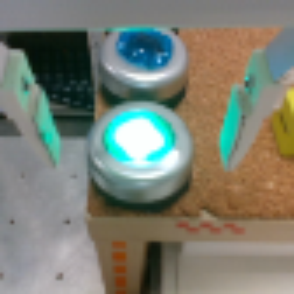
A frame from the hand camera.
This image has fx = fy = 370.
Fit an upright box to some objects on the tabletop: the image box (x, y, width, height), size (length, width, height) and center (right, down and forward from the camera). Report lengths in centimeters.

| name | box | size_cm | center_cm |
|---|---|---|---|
| round silver push light | [88, 102, 104, 108] | [6.4, 6.3, 4.0] | [-0.5, 0.8, 24.0] |

